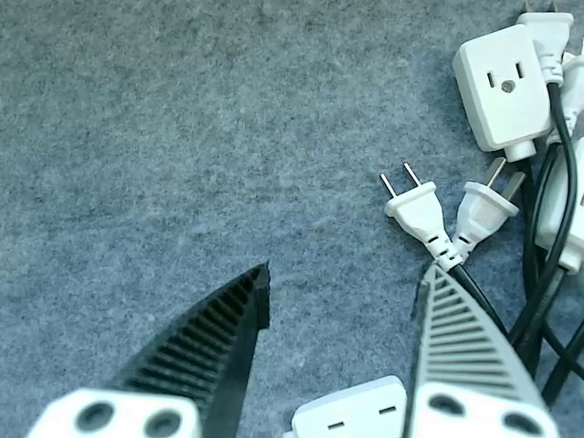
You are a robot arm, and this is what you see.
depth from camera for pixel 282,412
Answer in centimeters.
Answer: 19 cm.
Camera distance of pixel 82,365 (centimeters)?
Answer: Its depth is about 21 cm.
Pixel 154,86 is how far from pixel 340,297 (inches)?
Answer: approx 6 in
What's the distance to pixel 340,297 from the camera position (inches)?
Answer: Its depth is about 8 in.
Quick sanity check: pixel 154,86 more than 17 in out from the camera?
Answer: No
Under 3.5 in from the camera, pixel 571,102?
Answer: No
